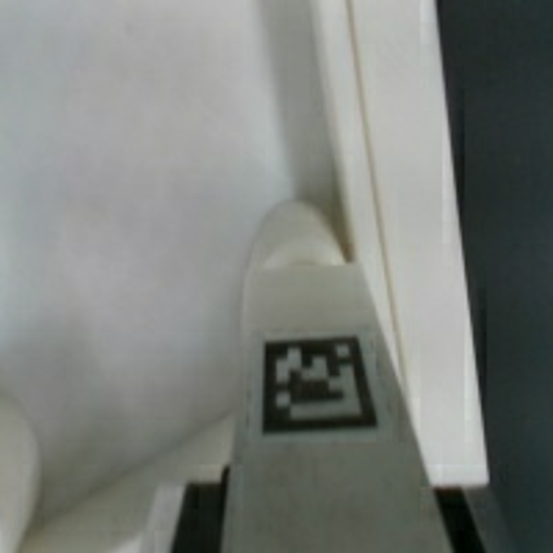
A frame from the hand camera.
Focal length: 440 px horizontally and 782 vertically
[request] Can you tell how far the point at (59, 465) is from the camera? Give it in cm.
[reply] Roughly 16.0 centimetres.
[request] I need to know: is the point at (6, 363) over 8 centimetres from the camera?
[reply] yep
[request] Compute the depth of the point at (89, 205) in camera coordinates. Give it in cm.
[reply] About 14.4 centimetres.
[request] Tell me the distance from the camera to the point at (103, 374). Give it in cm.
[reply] The point at (103, 374) sits about 15.5 centimetres away.
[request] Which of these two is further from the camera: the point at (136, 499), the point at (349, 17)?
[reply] The point at (136, 499) lies farther out.
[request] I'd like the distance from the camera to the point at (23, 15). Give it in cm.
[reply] The depth is 13.3 centimetres.
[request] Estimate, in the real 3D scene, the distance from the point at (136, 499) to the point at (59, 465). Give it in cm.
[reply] 3.3 centimetres or so.
